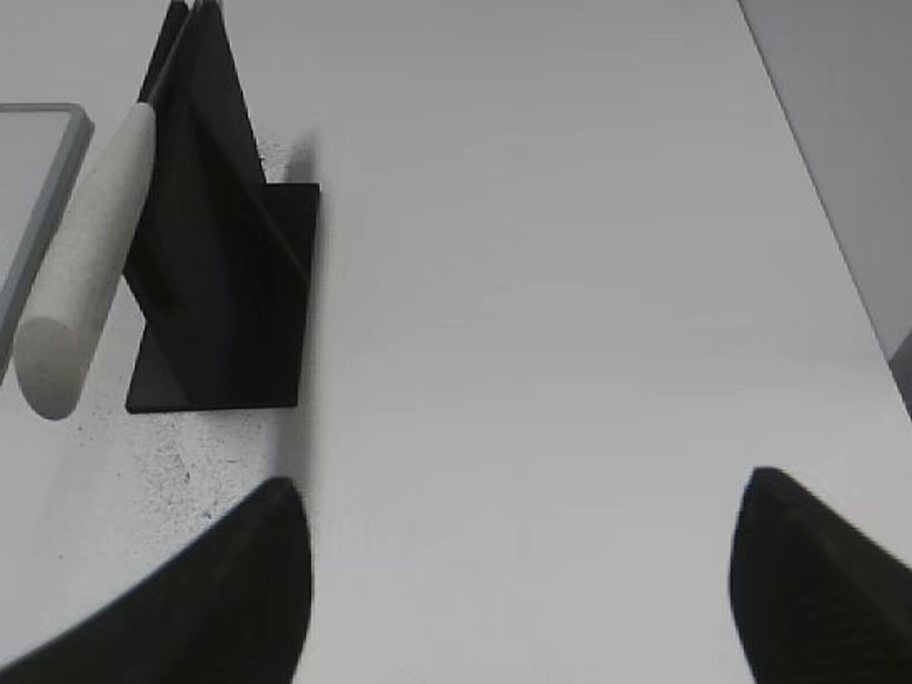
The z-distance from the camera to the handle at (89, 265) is 10.0 inches.
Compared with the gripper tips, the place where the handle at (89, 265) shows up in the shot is higher.
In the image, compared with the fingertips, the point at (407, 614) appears lower.
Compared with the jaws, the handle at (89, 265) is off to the left.
